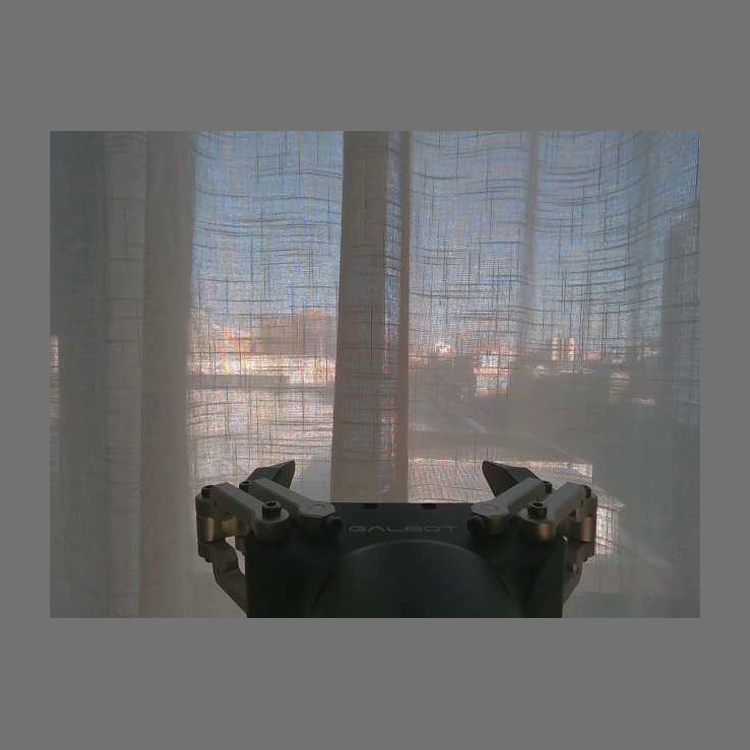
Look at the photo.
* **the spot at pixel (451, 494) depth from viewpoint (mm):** 440
